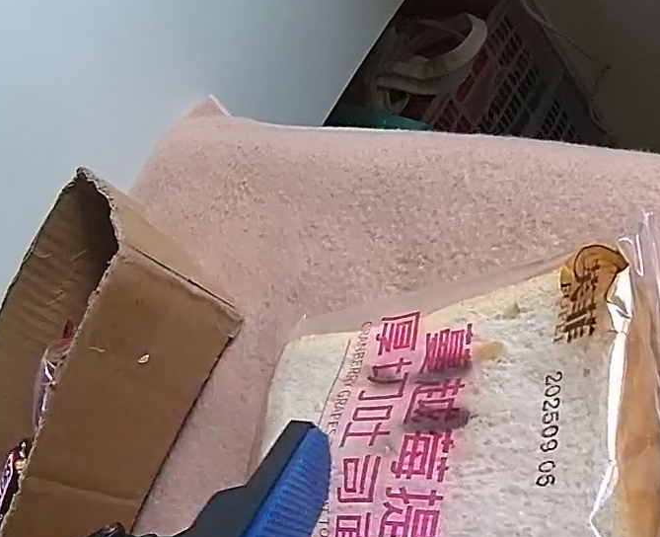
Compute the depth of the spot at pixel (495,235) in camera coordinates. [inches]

7.0

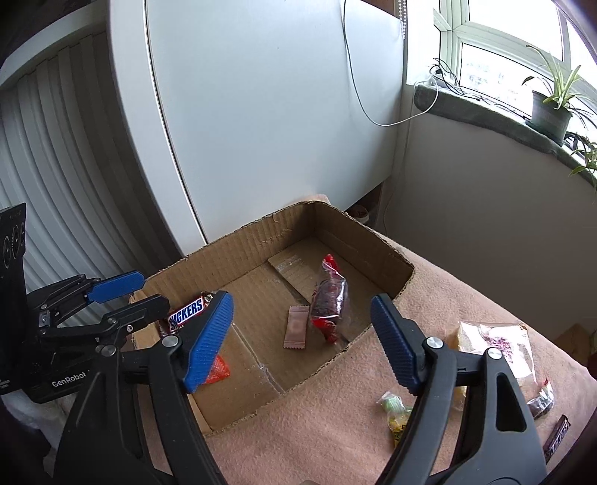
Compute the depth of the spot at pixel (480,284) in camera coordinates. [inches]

24.1

